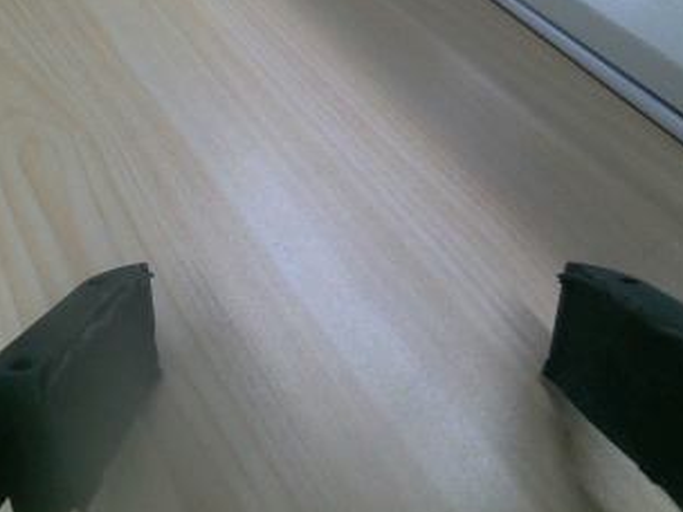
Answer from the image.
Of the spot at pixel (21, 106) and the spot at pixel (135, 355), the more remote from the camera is the spot at pixel (21, 106).
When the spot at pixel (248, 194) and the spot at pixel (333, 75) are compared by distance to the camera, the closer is the spot at pixel (248, 194).
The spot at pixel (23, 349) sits 5.8cm from the camera.
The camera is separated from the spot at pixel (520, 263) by 11.3cm.
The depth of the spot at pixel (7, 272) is 10.6cm.
